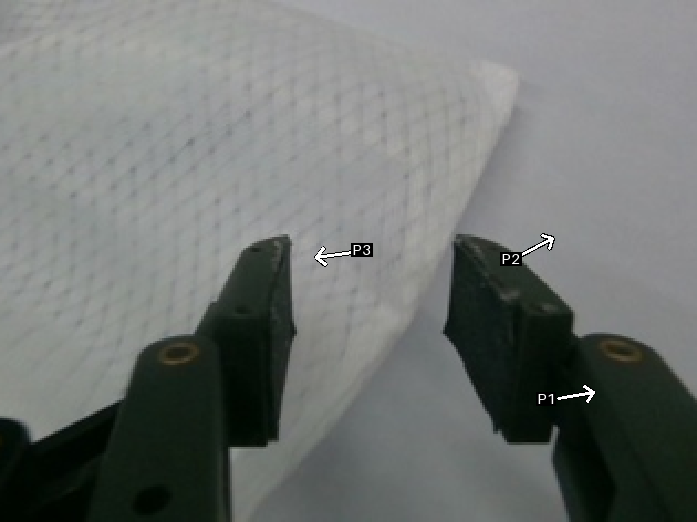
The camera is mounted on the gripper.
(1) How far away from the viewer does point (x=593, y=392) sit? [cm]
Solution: 6.5 cm
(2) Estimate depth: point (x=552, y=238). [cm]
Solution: 14.6 cm
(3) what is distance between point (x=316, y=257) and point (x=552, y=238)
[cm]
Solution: 7.3 cm
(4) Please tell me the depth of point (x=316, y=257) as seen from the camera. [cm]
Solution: 14.6 cm
